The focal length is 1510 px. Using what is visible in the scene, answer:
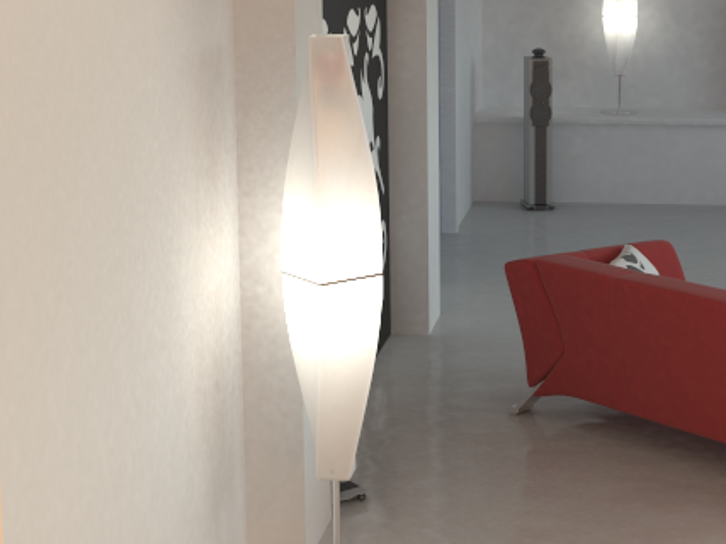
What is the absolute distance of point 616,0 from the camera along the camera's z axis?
1104 centimetres

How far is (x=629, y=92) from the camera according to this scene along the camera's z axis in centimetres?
1157

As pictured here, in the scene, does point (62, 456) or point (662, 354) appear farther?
point (662, 354)

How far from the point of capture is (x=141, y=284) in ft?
13.2

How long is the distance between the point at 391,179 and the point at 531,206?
3.58 m

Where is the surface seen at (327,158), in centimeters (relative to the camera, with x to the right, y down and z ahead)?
(-10, -33, 447)

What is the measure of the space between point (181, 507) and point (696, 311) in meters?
2.13

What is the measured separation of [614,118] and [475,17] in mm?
1292

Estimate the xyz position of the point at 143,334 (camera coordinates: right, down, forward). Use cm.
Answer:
(-57, 16, 406)

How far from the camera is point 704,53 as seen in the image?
37.4 feet

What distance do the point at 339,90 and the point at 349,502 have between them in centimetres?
183

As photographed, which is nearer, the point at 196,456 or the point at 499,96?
the point at 196,456

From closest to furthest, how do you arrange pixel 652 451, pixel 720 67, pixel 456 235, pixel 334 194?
pixel 334 194
pixel 652 451
pixel 456 235
pixel 720 67

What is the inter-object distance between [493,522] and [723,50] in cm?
687

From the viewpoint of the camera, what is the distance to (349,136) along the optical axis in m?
4.49

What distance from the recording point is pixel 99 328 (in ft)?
12.3

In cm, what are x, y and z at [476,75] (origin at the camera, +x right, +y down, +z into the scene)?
(86, -149, 1138)

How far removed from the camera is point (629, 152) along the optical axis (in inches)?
436

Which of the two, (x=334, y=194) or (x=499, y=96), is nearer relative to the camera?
(x=334, y=194)

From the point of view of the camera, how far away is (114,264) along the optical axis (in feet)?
12.5

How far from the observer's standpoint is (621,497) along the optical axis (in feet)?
18.5

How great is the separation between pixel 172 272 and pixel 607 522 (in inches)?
78.7

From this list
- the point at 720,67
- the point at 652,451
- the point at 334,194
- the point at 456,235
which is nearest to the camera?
the point at 334,194
